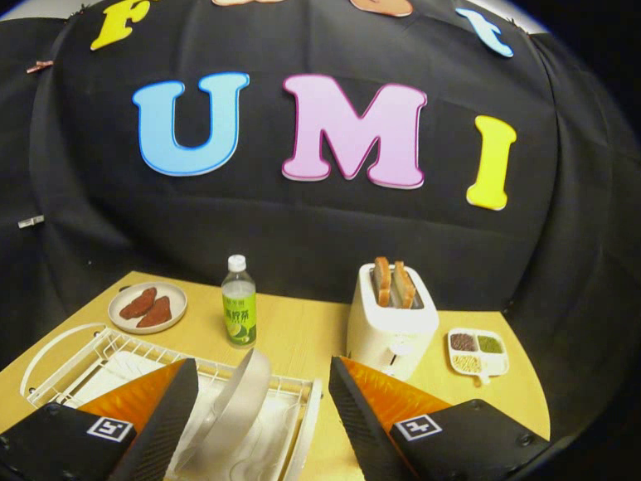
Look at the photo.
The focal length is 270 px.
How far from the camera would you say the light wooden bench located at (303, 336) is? Roughly 535 mm
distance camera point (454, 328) Roughly 563 mm
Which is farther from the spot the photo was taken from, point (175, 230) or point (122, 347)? Point (175, 230)
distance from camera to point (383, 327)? Roughly 361 mm
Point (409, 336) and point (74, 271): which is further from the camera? Point (74, 271)
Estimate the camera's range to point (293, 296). Roughly 750 mm
